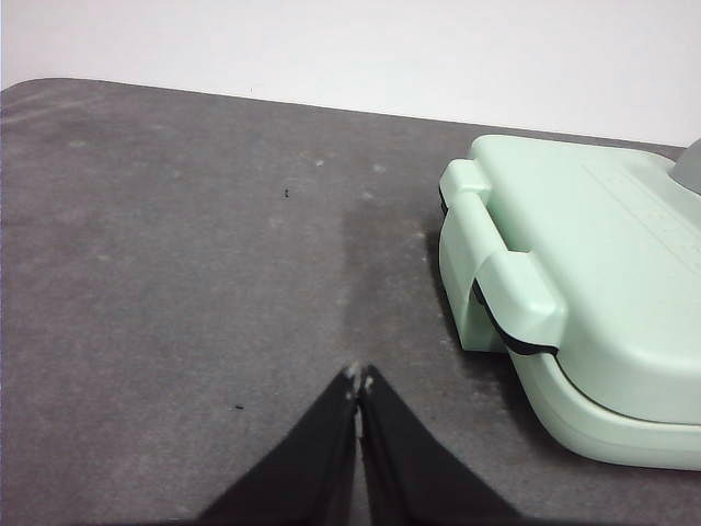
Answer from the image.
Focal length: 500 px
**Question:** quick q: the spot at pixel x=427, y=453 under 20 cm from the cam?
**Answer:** Yes.

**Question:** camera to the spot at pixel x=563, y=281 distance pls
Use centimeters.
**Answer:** 23.0 cm.

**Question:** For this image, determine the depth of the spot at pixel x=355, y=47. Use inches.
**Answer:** 25.4 in.

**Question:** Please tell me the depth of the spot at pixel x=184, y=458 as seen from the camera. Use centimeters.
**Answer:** 22.3 cm.

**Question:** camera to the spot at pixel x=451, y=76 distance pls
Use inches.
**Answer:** 26.5 in.

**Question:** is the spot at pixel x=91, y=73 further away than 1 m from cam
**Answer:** No.

